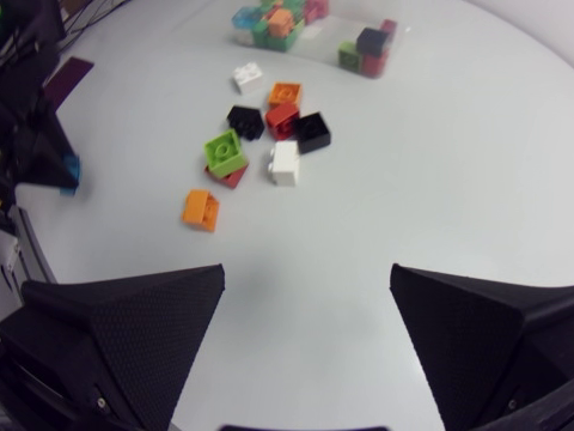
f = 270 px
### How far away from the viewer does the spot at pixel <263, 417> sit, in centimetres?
19.6 centimetres

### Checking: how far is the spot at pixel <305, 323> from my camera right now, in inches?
8.7 inches

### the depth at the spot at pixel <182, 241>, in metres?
0.263 metres

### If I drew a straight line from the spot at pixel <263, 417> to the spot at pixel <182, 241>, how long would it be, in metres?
0.187 metres

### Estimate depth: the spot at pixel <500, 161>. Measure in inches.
9.5 inches

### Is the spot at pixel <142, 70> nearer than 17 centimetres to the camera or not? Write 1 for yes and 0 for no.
0

